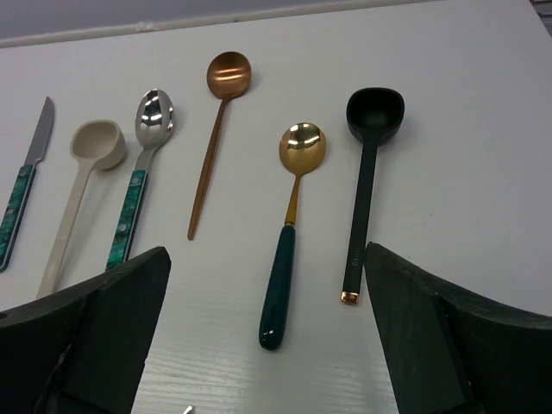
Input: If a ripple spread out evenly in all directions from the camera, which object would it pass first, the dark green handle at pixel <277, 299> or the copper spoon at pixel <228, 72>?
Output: the dark green handle
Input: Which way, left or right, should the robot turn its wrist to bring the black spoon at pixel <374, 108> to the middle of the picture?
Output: right
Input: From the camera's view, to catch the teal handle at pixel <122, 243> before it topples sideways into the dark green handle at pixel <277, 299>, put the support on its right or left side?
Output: right
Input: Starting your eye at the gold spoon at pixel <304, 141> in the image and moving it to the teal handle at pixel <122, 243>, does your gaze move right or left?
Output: left
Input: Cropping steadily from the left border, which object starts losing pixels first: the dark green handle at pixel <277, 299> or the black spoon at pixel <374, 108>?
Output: the dark green handle
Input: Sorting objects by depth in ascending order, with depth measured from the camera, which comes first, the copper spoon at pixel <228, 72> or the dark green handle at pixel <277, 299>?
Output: the dark green handle
